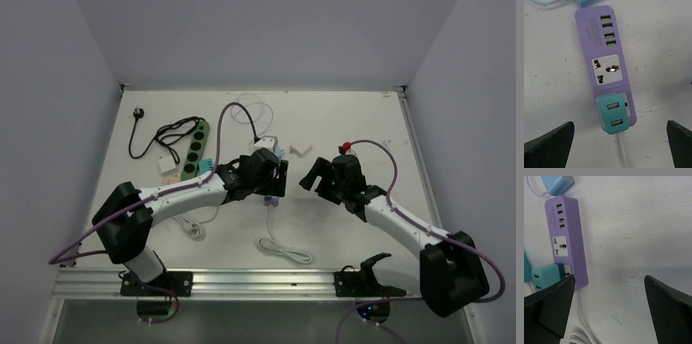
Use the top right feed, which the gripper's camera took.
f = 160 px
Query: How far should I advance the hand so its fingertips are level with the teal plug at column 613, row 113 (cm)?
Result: 1.8 centimetres.
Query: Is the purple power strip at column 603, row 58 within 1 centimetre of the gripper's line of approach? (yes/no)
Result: no
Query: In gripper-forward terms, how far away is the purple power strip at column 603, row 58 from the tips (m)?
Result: Looks like 0.090 metres.
